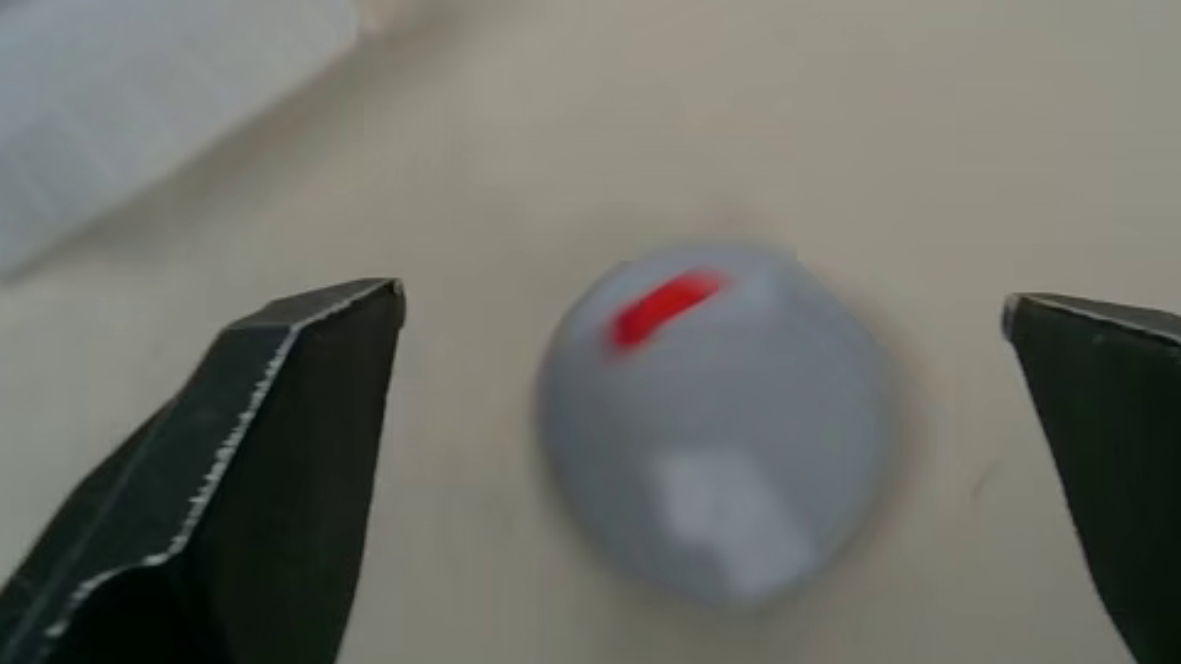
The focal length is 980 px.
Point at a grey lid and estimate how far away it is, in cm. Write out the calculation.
Pixel: (714, 421)
Edge pixels: (578, 300), (847, 544)
Size in the image = √((847 − 578)² + (544 − 300)²) = 363 px
Physical size ≈ 6.2 cm
Depth = focal length × physical size / size in the image = 980 × 6.2 / 363 = 16.7 cm
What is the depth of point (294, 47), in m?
0.22
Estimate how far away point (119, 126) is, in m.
0.20
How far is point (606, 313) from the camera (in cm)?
17.4
